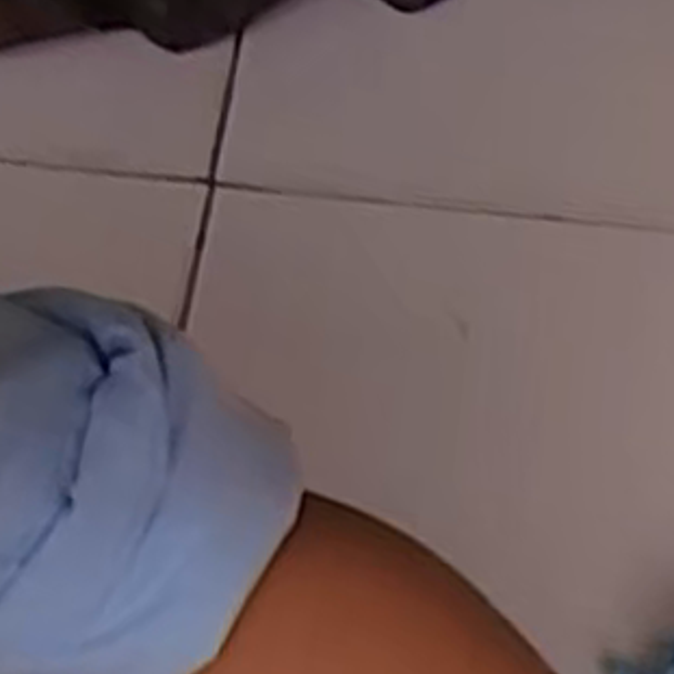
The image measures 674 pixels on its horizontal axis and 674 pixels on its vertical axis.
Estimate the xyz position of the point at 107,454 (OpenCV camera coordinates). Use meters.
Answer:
(-0.042, 0.022, 0.290)

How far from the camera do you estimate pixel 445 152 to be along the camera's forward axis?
3.268 ft

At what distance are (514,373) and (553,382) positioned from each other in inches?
0.94

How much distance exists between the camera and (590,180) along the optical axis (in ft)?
3.219

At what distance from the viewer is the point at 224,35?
1021 mm

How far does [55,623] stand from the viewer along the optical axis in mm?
289

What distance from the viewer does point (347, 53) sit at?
3.414 feet

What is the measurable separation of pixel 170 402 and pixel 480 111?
74.7 cm

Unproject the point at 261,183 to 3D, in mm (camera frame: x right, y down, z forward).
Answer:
(-48, -98, 990)

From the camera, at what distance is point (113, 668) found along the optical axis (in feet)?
0.978

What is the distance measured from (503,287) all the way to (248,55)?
0.795 ft

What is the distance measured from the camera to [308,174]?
0.992 metres

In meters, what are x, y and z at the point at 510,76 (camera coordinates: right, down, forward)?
(0.117, -0.175, 1.036)

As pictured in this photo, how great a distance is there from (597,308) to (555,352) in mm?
39

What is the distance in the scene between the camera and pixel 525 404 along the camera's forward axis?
91.9cm

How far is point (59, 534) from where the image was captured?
284 mm
